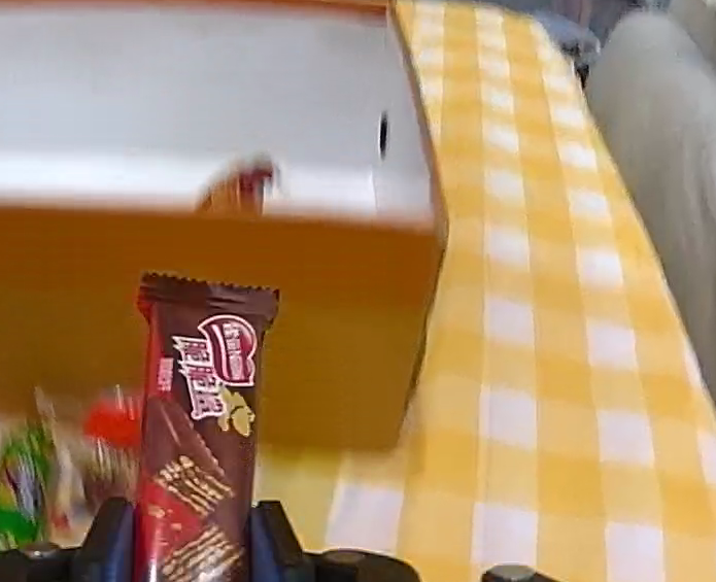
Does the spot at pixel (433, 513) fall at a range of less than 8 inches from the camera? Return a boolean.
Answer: False
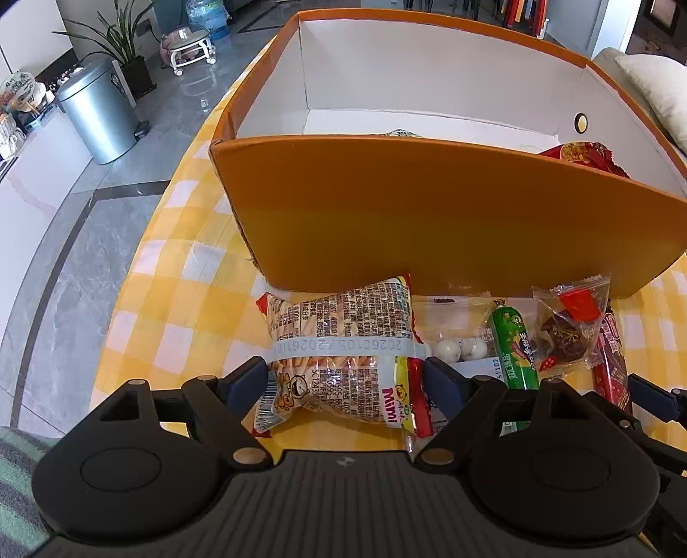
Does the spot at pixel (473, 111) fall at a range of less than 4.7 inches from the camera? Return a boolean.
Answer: False
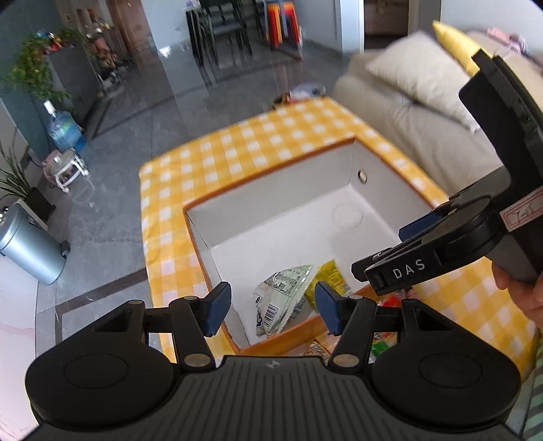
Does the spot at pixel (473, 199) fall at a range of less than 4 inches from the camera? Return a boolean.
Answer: False
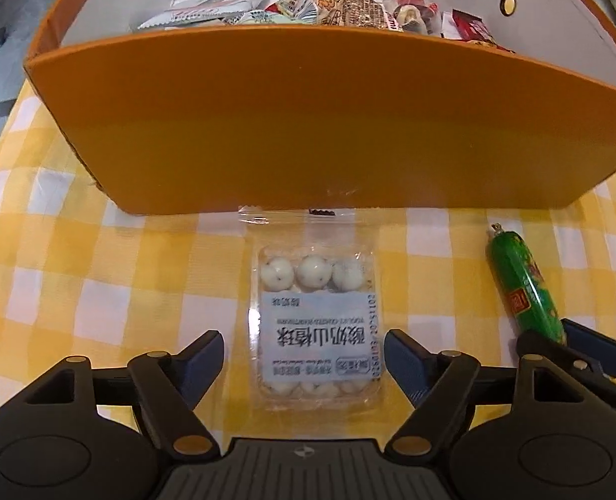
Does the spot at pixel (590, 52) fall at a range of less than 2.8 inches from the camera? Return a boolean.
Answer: False
